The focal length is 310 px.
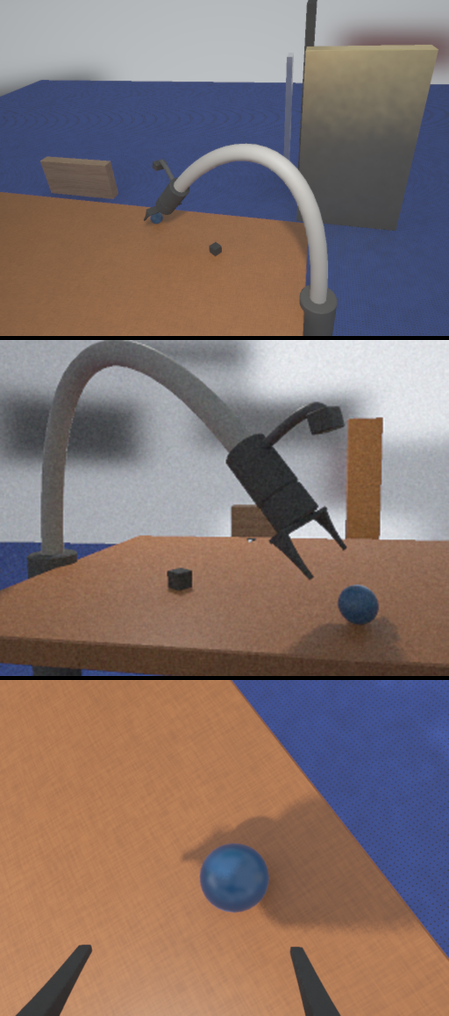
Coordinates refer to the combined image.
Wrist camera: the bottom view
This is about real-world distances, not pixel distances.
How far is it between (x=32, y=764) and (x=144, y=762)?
10.3 cm

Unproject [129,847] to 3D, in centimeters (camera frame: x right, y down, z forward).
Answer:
(-7.1, 0.0, 23.0)

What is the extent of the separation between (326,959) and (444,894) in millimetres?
895

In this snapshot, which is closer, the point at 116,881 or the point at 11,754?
the point at 116,881

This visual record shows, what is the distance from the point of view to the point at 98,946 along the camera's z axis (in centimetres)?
21.6

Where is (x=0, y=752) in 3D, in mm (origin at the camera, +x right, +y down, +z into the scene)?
(-200, -85, 272)

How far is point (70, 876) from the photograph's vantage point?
9.16 inches

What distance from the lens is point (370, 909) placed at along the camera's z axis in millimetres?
192

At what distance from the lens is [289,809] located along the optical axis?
21.5 cm

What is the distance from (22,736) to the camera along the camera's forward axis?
272 mm

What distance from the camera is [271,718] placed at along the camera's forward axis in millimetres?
1099

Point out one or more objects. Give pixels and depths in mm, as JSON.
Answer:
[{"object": "ball", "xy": [233, 877], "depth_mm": 168}]

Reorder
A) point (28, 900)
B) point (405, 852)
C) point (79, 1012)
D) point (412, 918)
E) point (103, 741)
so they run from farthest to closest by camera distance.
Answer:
point (405, 852) → point (103, 741) → point (28, 900) → point (79, 1012) → point (412, 918)

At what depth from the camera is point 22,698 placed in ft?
0.926

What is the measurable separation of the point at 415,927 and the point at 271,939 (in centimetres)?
8.7

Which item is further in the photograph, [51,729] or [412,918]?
[51,729]

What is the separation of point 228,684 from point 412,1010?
0.261m

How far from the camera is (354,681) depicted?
1.077m
